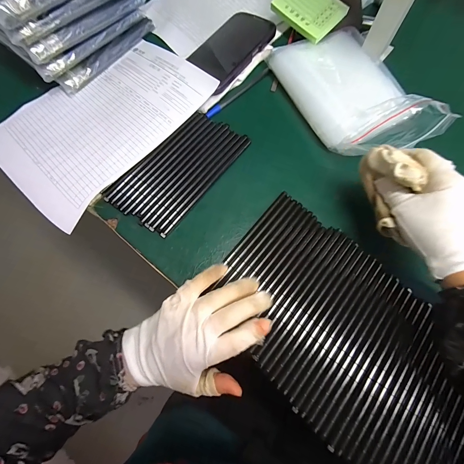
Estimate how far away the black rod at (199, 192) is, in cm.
32.8
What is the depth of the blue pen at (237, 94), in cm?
37.8
